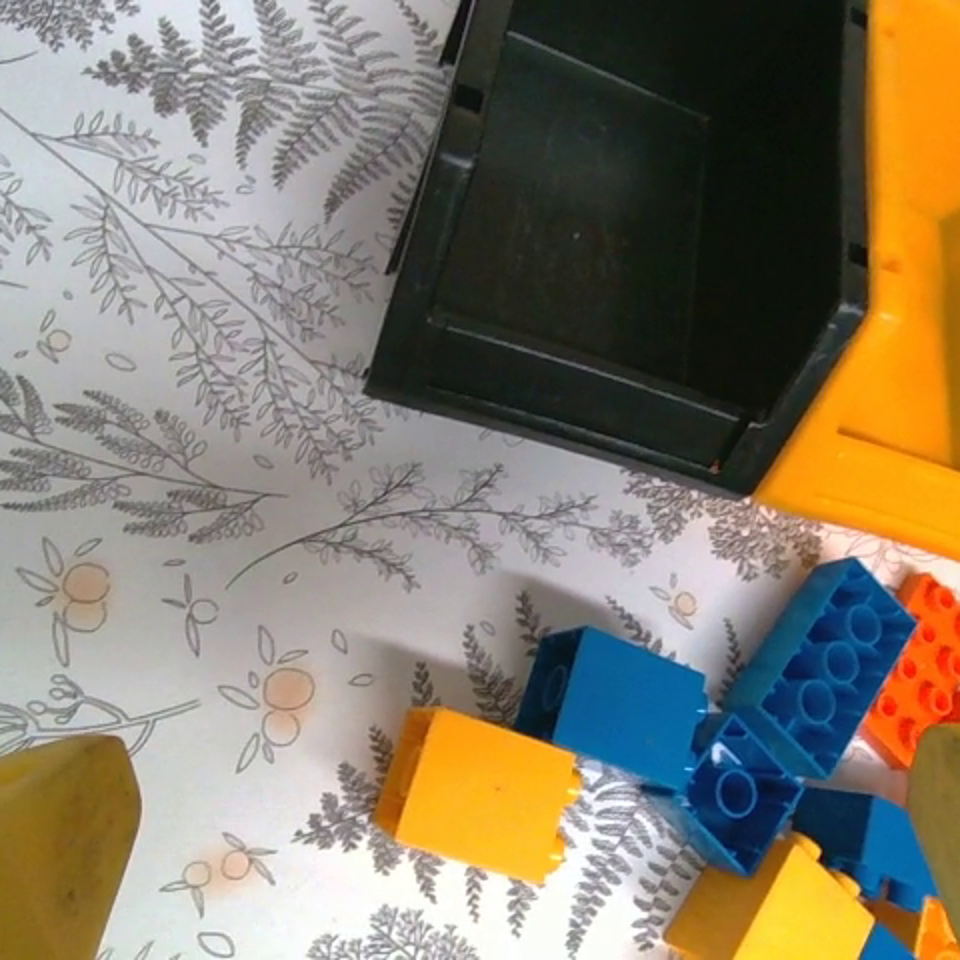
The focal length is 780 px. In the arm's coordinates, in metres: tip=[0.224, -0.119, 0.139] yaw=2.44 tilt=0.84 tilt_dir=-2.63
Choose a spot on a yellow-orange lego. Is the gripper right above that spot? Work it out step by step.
Yellow-orange lego: pixel (475, 791)
Spot straight below the gripper: (346, 750)
Error right in the image ≈ 0.026 m
Error up in the image ≈ -0.009 m
Image right, in the arm's axes = (cos(yaw), sin(yaw)) = (cos(2.44), sin(2.44)) = (-0.764, 0.645)
Image up, in the arm's axes = (-sin(yaw), cos(yaw)) = (-0.645, -0.764)
Move = error right · image right + error up · image up = 0.026 · (-0.764, 0.645) + (-0.009) · (-0.645, -0.764) = (-0.014, 0.024) m
Target = tip + move = (0.224, -0.119) + (-0.014, 0.024) = (0.210, -0.095) m
Distance to move = √((-0.014)² + 0.024²) = 0.028 m
Lined up (within 0.02 m)? 0.028 ≥ 0.02, so no
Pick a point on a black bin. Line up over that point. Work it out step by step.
Black bin: pixel (631, 255)
Spot straight below the gripper: (346, 750)
Error right in the image ≈ 0.092 m
Error up in the image ≈ 0.168 m
Image right, in the arm's axes = (cos(yaw), sin(yaw)) = (cos(2.44), sin(2.44)) = (-0.764, 0.645)
Image up, in the arm's axes = (-sin(yaw), cos(yaw)) = (-0.645, -0.764)
Move = error right · image right + error up · image up = 0.092 · (-0.764, 0.645) + 0.168 · (-0.645, -0.764) = (-0.179, -0.069) m
Target = tip + move = (0.224, -0.119) + (-0.179, -0.069) = (0.045, -0.188) m
Distance to move = √((-0.179)² + (-0.069)²) = 0.192 m
Lined up already (within 0.02 m)? 0.192 ≥ 0.02, so no
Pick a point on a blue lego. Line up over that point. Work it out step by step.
Blue lego: pixel (805, 695)
Spot straight below the gripper: (346, 750)
Error right in the image ≈ 0.137 m
Error up in the image ≈ 0.014 m
Image right, in the arm's axes = (cos(yaw), sin(yaw)) = (cos(2.44), sin(2.44)) = (-0.764, 0.645)
Image up, in the arm's axes = (-sin(yaw), cos(yaw)) = (-0.645, -0.764)
Move = error right · image right + error up · image up = 0.137 · (-0.764, 0.645) + 0.014 · (-0.645, -0.764) = (-0.114, 0.078) m
Target = tip + move = (0.224, -0.119) + (-0.114, 0.078) = (0.110, -0.041) m
Distance to move = √((-0.114)² + 0.078²) = 0.138 m
Lined up already (within 0.02 m)? 0.138 ≥ 0.02, so no
